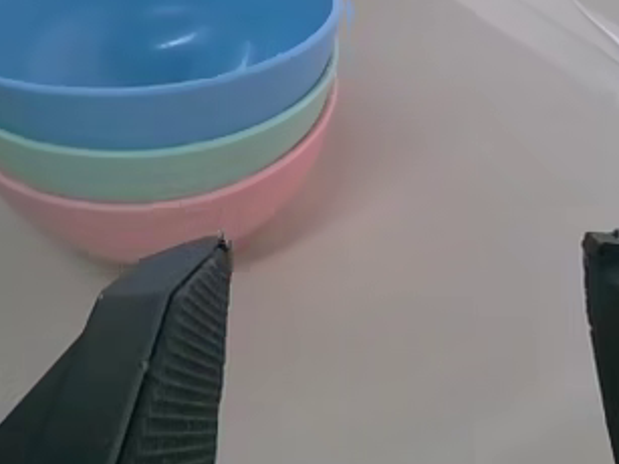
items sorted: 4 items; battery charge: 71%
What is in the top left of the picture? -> A stack of bowls.
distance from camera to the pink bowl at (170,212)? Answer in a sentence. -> Its depth is about 9.6 inches.
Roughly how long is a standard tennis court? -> A standard tennis court is about 23.8 metres (78 feet) long.
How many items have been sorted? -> 4 items have been sorted.
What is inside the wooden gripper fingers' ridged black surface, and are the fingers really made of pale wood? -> No, the fingers are dark, not pale wood.
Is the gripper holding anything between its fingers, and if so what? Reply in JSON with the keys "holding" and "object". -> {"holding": false, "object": null}
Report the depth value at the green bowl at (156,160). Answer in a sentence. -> That's 9.0 inches.
